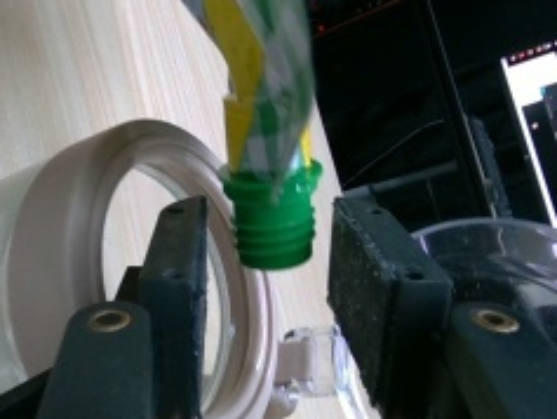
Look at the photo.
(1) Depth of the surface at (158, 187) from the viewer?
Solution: 10.8 inches
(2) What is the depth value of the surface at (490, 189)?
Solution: 56.2 inches
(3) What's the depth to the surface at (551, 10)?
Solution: 65.6 inches
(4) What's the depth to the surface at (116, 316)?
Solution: 2.7 inches
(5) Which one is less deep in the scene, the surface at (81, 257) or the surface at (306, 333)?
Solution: The surface at (81, 257)
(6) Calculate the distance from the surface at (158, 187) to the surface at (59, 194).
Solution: 7.2 inches
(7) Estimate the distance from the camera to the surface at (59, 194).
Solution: 3.6 inches
